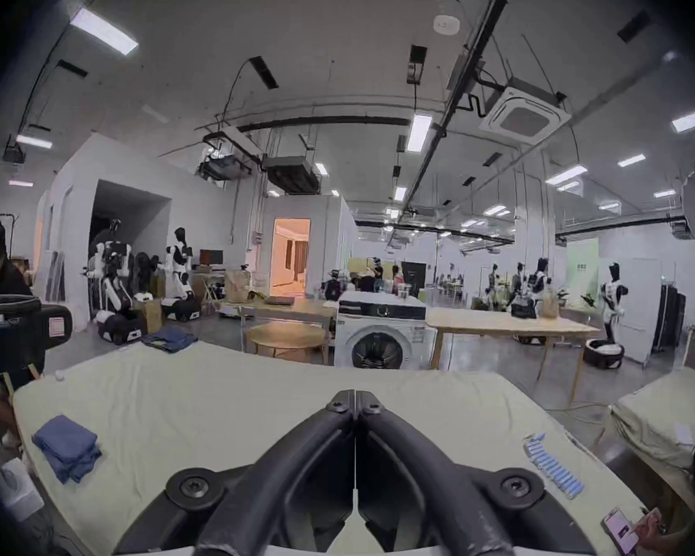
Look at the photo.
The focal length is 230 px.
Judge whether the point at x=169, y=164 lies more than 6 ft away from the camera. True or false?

True

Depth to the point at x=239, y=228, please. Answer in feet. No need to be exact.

19

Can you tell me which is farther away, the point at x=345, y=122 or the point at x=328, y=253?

point at x=328, y=253

